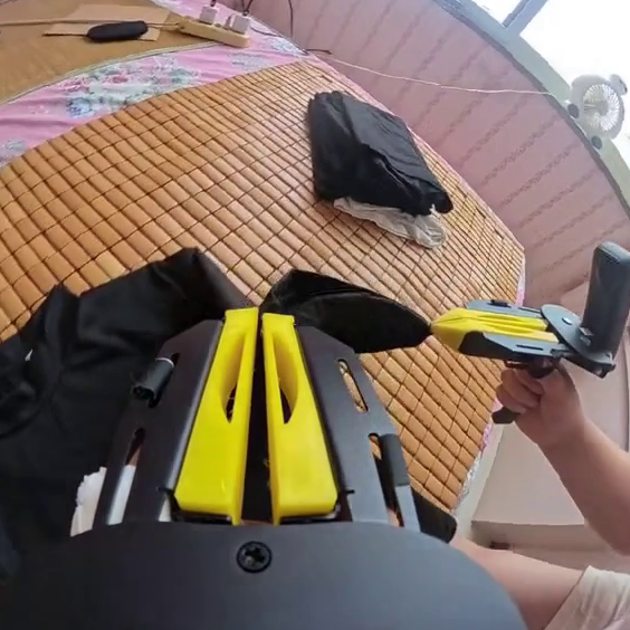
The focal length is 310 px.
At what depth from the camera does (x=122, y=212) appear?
40.9cm

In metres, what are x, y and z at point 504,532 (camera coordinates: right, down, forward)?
(0.941, 1.017, 1.157)

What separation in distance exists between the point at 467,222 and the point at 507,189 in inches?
36.02

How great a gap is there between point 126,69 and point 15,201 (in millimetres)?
476

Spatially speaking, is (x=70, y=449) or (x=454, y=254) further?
(x=454, y=254)

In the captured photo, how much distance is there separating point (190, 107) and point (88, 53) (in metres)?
0.391

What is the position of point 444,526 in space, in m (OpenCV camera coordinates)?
(0.237, 0.364, 0.460)

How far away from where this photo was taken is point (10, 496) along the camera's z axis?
0.679 ft

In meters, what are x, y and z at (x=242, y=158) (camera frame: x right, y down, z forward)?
(-0.135, -0.310, 0.563)

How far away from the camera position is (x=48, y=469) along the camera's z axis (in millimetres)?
247

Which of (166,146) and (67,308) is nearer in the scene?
(67,308)

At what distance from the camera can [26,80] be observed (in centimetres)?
38.9

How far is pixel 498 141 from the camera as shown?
1.312 meters

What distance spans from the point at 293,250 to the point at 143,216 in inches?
9.99

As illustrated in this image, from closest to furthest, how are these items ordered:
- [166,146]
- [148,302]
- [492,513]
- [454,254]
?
[148,302]
[166,146]
[454,254]
[492,513]

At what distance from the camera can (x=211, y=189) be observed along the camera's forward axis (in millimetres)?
503

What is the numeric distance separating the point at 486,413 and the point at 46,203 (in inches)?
35.66

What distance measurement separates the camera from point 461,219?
860 millimetres

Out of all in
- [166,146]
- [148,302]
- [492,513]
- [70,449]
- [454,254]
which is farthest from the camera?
[492,513]

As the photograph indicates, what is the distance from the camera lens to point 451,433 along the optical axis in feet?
1.784

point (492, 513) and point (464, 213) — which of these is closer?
point (464, 213)

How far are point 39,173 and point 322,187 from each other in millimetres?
528

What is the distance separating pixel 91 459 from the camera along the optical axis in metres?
0.278
